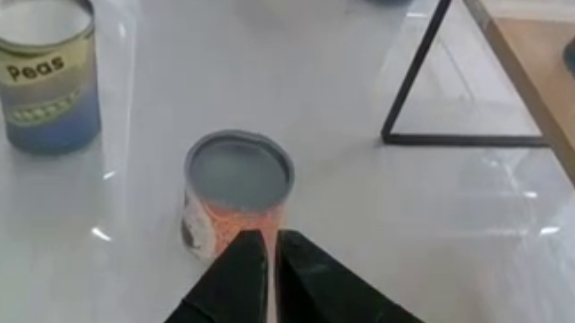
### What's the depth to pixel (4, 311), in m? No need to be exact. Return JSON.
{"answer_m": 0.31}

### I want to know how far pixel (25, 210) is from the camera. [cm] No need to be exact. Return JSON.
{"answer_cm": 35}

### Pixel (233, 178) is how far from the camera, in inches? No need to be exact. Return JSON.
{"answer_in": 13}

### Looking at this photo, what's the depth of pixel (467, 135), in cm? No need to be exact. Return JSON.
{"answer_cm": 48}

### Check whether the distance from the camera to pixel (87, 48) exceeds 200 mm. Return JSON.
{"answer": true}

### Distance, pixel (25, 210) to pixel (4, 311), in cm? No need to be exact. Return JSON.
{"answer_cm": 7}

